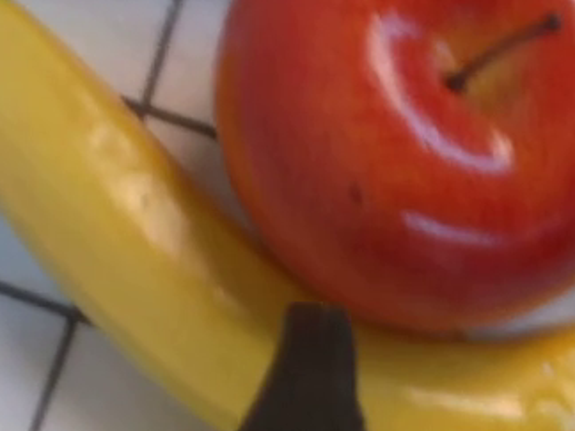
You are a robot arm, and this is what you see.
### Range to the surface at (501, 360)?
8.5 inches

### Give me the depth of the surface at (109, 282).
8.2 inches

### What distance is the surface at (201, 279) from the camera at?
8.2 inches

